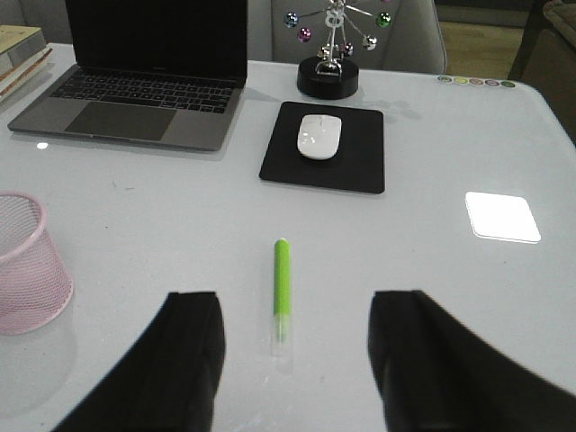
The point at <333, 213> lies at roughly 535 millimetres from the camera.
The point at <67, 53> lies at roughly 826 millimetres from the camera.
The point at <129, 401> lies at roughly 74 millimetres from the camera.
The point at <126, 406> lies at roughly 73 millimetres from the camera.
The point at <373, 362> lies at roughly 102 millimetres from the camera.
